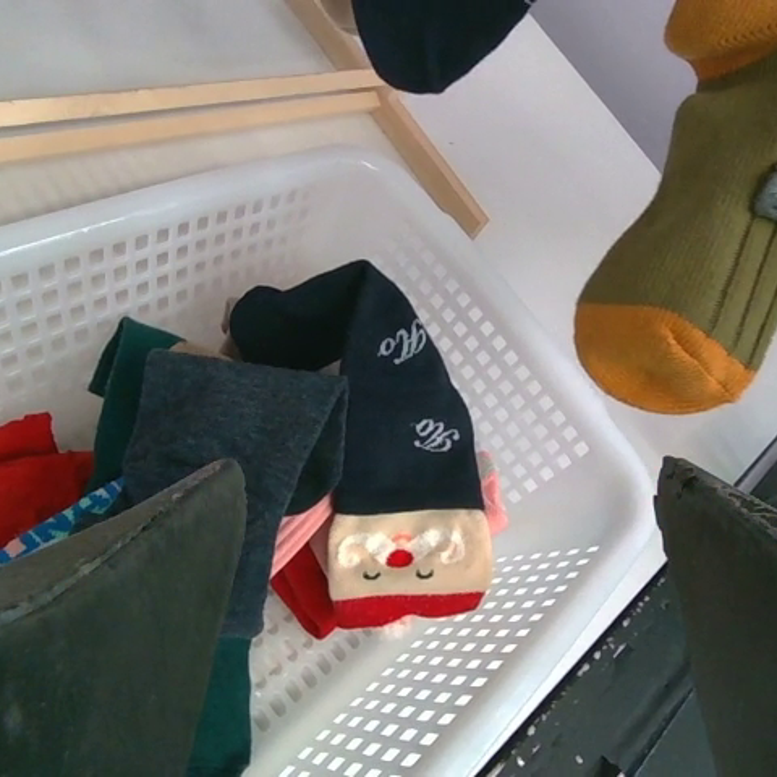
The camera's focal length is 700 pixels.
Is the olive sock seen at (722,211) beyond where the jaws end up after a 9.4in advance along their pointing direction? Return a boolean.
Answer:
false
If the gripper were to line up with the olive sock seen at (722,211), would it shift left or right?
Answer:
It's right for the olive sock seen at (722,211).
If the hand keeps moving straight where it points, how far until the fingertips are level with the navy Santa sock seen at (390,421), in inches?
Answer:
Estimated 4.5in.
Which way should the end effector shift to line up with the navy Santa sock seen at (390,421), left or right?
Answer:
Left, no doubt.
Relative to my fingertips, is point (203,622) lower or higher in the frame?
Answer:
In the frame, point (203,622) appears lower than the fingertips.
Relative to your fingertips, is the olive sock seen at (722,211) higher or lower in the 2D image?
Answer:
In the 2D image, the olive sock seen at (722,211) appears higher than the fingertips.
